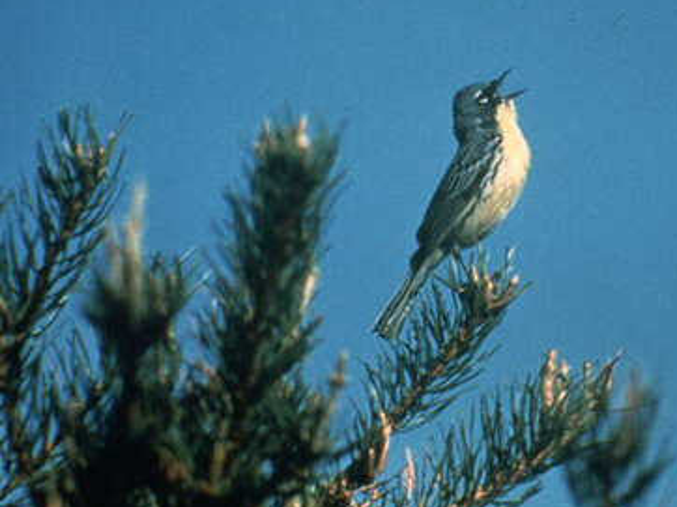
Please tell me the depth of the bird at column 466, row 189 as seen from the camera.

60.3 cm

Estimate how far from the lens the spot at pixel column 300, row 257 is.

28.2 cm

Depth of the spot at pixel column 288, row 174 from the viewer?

28.1 cm

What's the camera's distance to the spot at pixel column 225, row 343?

28.5 cm

